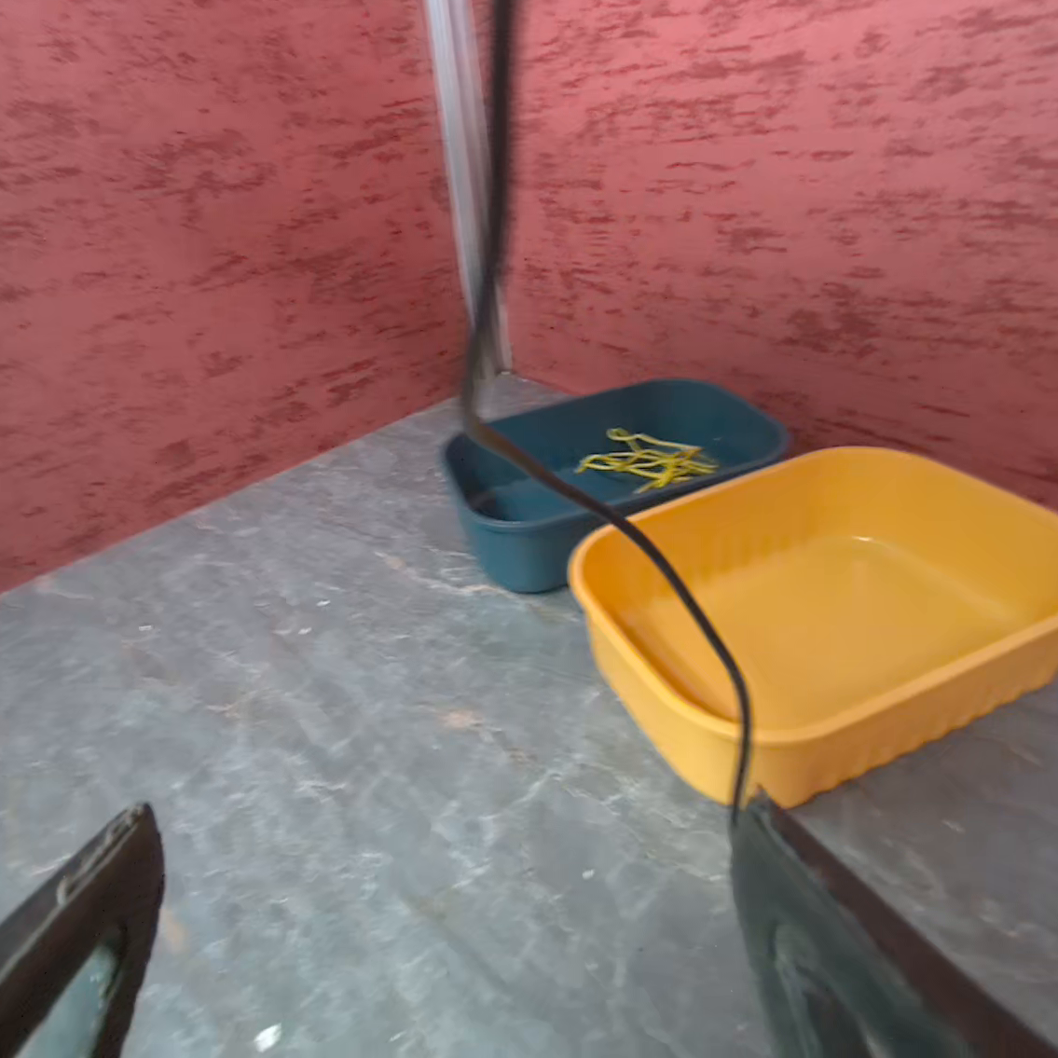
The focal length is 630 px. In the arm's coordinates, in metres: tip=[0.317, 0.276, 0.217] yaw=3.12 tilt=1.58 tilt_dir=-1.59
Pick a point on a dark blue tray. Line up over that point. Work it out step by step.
Dark blue tray: pixel (527, 528)
Where the gripper would land: below the picture
Error right in the picture ≈ 0.042 m
Error up in the picture ≈ 0.289 m
Picture right, in the arm's axes = (cos(yaw), sin(yaw)) = (cos(3.12), sin(3.12)) = (-1.000, 0.022)
Picture up, in the arm's axes = (-sin(yaw), cos(yaw)) = (-0.022, -1.000)
Move = error right * picture right + error up * picture up = 0.042 * (-1.000, 0.022) + 0.289 * (-0.022, -1.000) = (-0.048, -0.288) m
New position = tip + move = (0.317, 0.276) + (-0.048, -0.288) = (0.269, -0.012) m
Distance to move = sqrt((-0.048)^2 + (-0.288)^2) = 0.292 m
Lined up already (within 0.02 m)? 0.292 >= 0.02, so no
